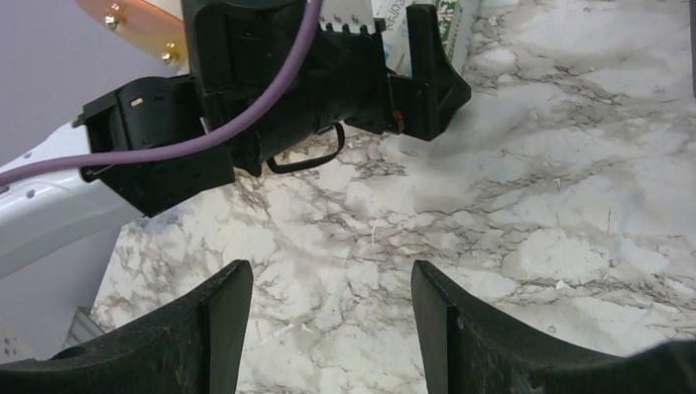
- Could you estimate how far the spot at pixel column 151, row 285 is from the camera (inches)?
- Maybe 27.1 inches.
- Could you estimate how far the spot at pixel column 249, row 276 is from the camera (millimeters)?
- Roughly 144 millimeters from the viewpoint.
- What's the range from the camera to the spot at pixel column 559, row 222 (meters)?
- Looks like 0.367 meters.
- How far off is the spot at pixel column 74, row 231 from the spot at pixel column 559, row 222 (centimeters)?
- That's roughly 37.1 centimeters.
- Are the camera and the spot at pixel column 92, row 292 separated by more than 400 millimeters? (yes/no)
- Yes.
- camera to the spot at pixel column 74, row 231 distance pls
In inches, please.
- It's 10.9 inches away.
